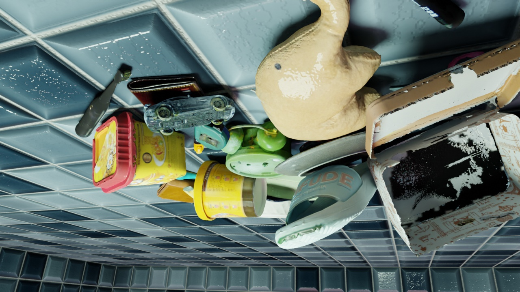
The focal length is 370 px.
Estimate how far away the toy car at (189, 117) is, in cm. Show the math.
Opposite edges: (144, 121), (233, 102)
Real size: about 12.2 cm
Size in pixels = sqrt((233 - 144)^2 + (121 - 102)^2) = 91 px
Distance = focal length * real size / size in pixels = 370 * 12.2 / 91 = 49.6 cm
